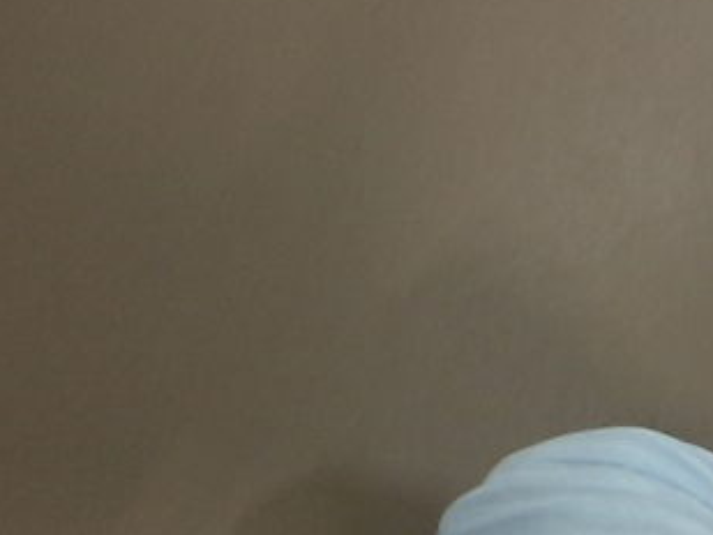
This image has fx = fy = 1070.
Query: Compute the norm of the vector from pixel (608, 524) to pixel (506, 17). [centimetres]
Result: About 11.5cm
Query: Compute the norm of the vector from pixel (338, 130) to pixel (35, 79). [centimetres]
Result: About 5.7cm
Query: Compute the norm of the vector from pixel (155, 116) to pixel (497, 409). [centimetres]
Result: About 8.9cm
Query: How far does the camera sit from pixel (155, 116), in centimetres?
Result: About 20.4cm
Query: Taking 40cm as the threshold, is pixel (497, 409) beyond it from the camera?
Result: No
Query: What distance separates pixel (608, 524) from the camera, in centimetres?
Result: About 18.9cm
